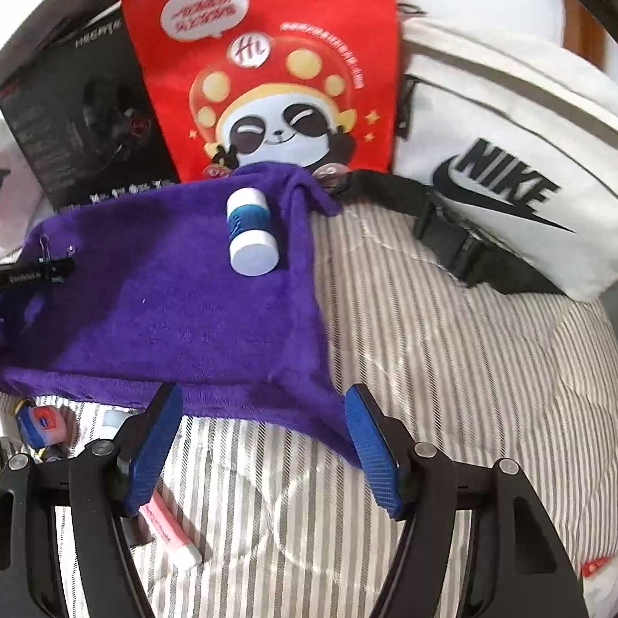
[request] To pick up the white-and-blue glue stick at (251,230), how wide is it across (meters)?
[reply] 0.034
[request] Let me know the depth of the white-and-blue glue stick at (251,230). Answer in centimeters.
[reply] 22.3
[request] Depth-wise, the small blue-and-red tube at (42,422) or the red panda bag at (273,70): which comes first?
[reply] small blue-and-red tube
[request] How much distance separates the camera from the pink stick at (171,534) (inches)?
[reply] 5.3
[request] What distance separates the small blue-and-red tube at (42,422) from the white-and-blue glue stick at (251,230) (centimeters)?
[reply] 21.6
